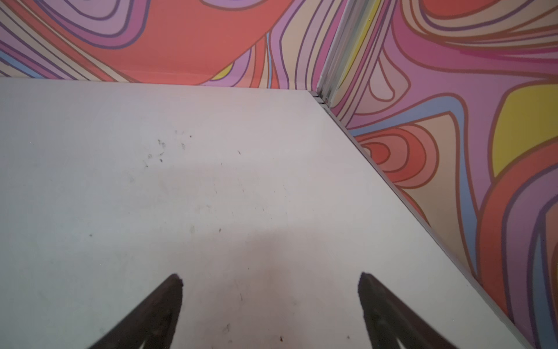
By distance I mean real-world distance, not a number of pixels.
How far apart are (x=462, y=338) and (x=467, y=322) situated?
19mm

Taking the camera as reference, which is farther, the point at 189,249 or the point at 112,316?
the point at 189,249

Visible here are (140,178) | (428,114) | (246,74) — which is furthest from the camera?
(246,74)

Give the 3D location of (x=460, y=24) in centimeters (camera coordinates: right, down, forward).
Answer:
(25.3, -18.3, 25.7)

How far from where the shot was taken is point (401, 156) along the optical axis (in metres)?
0.34

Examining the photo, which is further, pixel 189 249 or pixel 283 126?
pixel 283 126

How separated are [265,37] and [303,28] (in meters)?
0.08

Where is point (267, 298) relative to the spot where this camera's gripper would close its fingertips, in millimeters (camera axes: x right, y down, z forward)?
(1, 48, 69)

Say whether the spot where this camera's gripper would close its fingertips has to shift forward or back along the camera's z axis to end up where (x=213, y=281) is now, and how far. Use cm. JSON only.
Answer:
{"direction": "forward", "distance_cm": 7.0}

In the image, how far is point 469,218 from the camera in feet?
0.86

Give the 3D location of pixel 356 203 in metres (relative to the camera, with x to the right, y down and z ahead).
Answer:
(0.114, 0.037, 0.252)

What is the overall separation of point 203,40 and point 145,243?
13.42 inches

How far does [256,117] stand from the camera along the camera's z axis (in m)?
0.34

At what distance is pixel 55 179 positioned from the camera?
0.20 metres

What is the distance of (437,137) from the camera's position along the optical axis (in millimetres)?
290

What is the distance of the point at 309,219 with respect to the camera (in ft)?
0.73

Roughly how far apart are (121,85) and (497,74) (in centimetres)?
52.1

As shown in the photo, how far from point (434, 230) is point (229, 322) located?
0.33 metres

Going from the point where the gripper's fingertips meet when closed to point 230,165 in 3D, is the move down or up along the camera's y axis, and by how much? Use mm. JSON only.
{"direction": "up", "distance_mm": 60}

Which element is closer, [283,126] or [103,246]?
[103,246]

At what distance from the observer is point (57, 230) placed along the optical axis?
0.17 meters

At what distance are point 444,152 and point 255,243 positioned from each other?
298 mm

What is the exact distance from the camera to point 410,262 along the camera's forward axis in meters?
0.21

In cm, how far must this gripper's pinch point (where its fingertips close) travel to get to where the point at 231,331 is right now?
8.2

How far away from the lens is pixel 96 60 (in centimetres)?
33.1

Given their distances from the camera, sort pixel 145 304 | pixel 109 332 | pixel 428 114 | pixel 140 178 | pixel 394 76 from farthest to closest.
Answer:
pixel 394 76 → pixel 428 114 → pixel 140 178 → pixel 109 332 → pixel 145 304

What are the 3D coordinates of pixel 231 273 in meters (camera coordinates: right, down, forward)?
(-0.032, 0.081, 0.171)
